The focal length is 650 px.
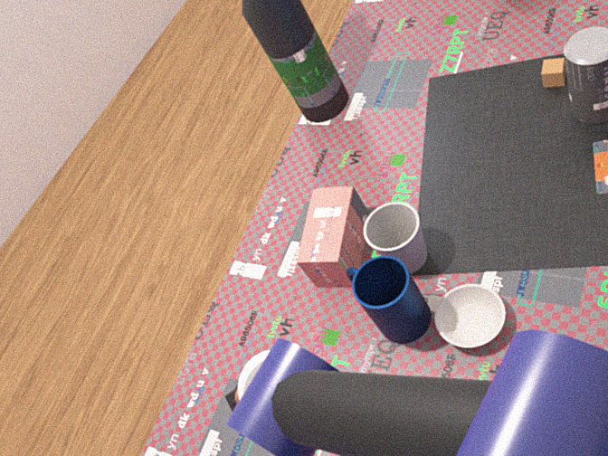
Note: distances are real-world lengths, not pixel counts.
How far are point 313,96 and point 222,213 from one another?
1.298 meters

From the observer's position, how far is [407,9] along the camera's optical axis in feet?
3.953

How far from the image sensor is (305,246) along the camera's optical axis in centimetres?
90.4

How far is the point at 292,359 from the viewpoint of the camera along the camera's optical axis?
1.564 ft

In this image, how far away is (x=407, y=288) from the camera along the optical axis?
0.771 meters

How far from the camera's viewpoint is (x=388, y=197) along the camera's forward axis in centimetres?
98.8

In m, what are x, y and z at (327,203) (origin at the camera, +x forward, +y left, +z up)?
(0.931, -0.033, 0.035)

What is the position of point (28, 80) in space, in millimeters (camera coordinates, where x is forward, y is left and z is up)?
(2697, 1142, 613)

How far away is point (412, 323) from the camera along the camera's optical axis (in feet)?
2.668

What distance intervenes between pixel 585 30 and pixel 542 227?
25.9cm

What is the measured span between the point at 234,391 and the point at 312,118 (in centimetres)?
60.5

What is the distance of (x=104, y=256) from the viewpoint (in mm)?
2468

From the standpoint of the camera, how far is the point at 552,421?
0.824ft

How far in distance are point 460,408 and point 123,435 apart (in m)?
1.886

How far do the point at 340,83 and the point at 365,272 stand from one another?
41.9cm

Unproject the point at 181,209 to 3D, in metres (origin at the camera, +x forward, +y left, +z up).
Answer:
(2.435, 0.458, 0.069)

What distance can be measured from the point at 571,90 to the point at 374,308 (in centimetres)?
40.9

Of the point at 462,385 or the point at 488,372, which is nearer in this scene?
the point at 462,385

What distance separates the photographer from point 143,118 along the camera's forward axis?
285.3cm
